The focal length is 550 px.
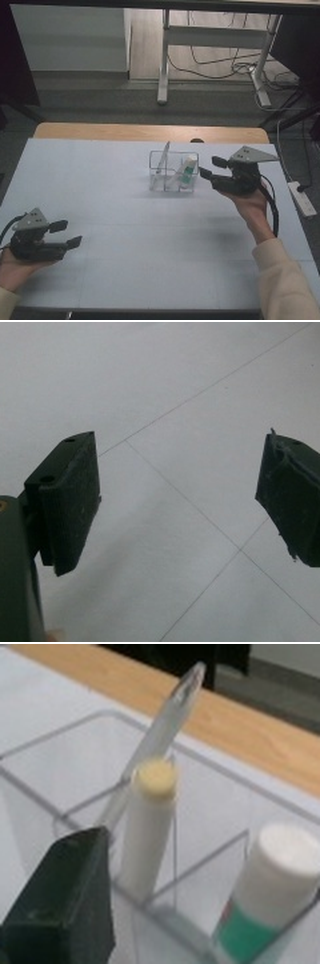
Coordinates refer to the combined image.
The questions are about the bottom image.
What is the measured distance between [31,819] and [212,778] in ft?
0.236

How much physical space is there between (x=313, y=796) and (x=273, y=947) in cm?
24.8

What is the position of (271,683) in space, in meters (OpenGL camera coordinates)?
(0.386, 0.416, -1.911)

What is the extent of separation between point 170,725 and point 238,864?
0.060 meters

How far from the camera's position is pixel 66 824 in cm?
19.1

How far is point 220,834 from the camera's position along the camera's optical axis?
224 millimetres

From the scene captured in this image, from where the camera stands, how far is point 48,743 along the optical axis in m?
0.235

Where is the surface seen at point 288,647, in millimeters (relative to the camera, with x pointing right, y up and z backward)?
(429, 517, -1840)

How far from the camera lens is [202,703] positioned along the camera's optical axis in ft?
1.688

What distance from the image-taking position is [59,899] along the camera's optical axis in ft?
0.251

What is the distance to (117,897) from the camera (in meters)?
0.184

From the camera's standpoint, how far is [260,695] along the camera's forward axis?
185.2cm

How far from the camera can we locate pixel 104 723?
0.249 m

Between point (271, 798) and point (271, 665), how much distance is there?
181.2cm

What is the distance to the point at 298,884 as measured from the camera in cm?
16.8

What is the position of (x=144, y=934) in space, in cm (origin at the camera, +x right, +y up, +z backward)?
(-0.5, -4.5, -18.4)

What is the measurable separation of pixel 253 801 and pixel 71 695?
0.323 m
